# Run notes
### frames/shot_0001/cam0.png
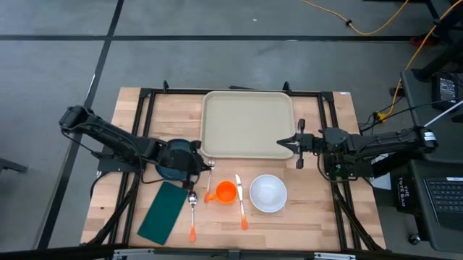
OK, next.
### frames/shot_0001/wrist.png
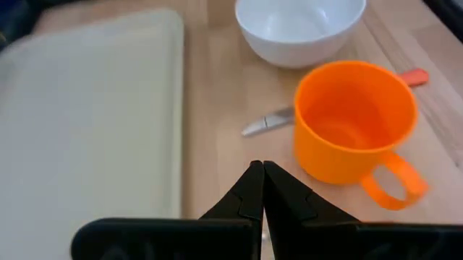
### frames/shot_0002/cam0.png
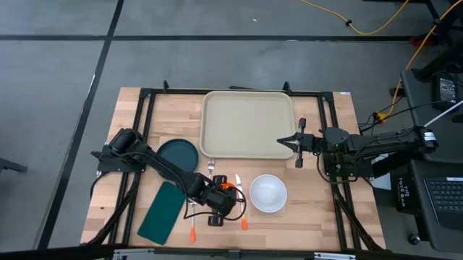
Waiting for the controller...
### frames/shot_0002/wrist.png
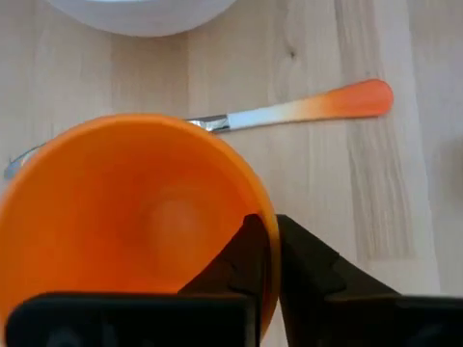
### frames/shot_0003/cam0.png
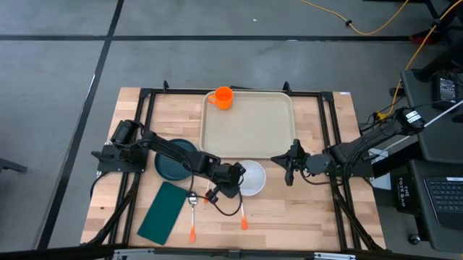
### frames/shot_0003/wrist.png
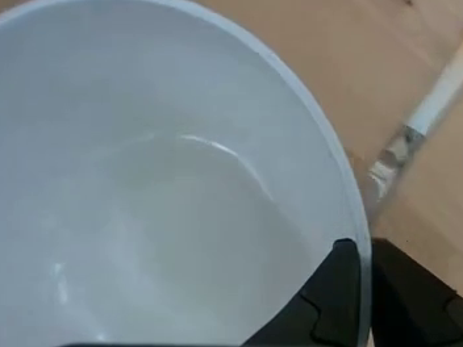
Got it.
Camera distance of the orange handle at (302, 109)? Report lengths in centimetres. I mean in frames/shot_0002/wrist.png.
18.7
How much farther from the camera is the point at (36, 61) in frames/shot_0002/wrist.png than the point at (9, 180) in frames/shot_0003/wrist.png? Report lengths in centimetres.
2.5
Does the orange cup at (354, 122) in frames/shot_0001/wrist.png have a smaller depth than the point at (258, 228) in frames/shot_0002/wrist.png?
no
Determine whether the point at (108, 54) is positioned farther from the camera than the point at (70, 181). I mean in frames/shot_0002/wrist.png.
yes
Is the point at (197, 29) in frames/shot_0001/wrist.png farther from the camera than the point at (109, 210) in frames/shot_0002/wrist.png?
yes
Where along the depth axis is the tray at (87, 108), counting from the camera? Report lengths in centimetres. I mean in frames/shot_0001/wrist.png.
34.4
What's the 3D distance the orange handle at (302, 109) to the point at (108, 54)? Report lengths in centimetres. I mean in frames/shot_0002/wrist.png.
12.1
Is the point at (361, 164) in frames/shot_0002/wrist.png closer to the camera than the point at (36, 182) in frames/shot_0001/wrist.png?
yes
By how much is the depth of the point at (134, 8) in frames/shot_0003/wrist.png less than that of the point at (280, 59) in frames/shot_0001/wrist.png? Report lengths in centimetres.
14.5
